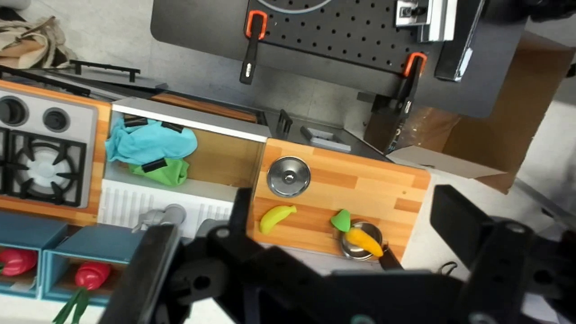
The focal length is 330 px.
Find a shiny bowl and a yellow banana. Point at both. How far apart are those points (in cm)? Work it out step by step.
Shiny bowl: at (354, 252), depth ~ 79.9 cm
Yellow banana: at (279, 213), depth ~ 75.6 cm
Gap across the image ~ 20.9 cm
Depth gap = 79.9 - 75.6 = 4.3 cm
Straight-line distance = sqrt(gap across the image**2 + depth gap**2) = sqrt(20.9**2 + 4.3**2) = 21.3 cm
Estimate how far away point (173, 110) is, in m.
0.78
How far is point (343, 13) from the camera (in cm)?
50.8
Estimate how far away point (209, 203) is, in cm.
75.0
